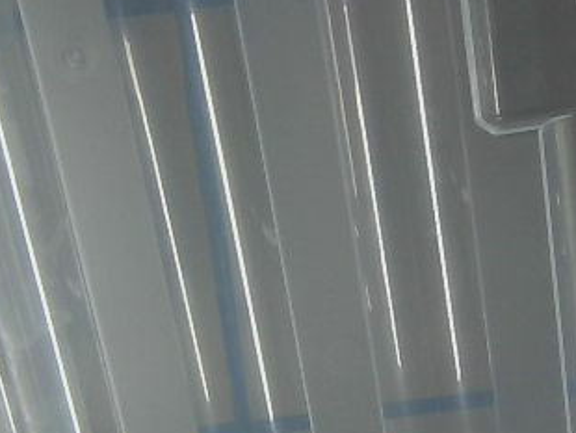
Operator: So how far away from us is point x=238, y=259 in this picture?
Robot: 46.6 centimetres
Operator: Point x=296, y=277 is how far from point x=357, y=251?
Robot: 3.6 centimetres
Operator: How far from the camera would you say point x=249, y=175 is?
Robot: 45.2 centimetres
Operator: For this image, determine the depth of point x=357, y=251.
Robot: 46.6 centimetres
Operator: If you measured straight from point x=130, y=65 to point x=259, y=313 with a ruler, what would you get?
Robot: 14.9 centimetres
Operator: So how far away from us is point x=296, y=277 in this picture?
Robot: 47.0 centimetres
